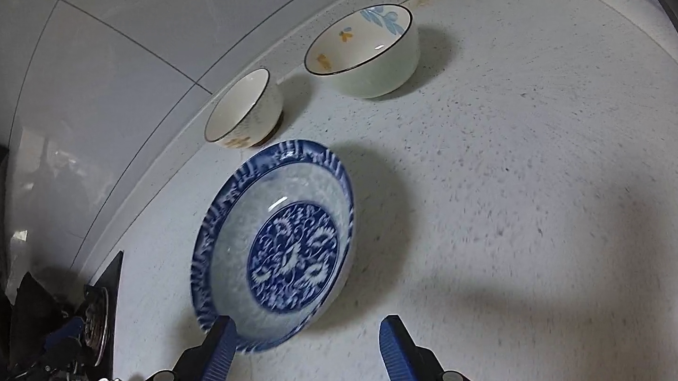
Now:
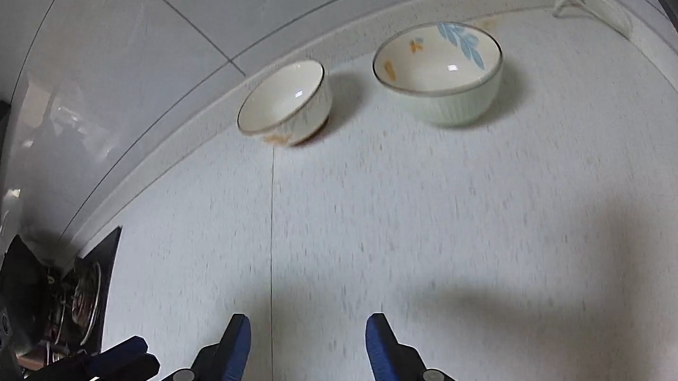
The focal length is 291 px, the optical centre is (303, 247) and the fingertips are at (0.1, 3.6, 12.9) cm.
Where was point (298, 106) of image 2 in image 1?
[249, 109]
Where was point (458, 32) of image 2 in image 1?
[379, 12]
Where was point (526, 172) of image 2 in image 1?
[458, 119]
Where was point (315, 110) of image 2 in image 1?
[266, 110]
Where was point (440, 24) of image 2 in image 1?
[362, 9]
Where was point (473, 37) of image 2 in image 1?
[392, 13]
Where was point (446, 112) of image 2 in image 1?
[376, 84]
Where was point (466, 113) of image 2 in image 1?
[394, 80]
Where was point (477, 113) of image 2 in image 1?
[405, 78]
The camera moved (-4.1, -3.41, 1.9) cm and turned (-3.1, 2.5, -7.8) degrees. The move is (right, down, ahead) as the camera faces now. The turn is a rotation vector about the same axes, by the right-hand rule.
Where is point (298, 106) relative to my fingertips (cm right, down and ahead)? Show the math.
Match in image 1: (249, 109)
Lens distortion: too large to triangulate
Depth by eye ≈ 25.3 cm
Right of the camera ≈ -0.5 cm
Down from the camera ≈ -13.4 cm
Offset = (right, down, depth) - fingertips = (-0.5, -13.4, 25.3) - (0.1, 3.6, 12.9) = (-0.6, -17.0, 12.4) cm
Would closing now pinch that exact spot? no
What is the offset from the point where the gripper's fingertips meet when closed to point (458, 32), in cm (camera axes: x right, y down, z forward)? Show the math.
Match in image 1: (379, 12)
Lens distortion: too large to triangulate
Depth by eye ≈ 17.0 cm
Right of the camera ≈ 13.3 cm
Down from the camera ≈ -18.4 cm
Offset = (right, down, depth) - fingertips = (13.3, -18.4, 17.0) - (0.1, 3.6, 12.9) = (13.2, -22.0, 4.1) cm
Would closing now pinch that exact spot? no
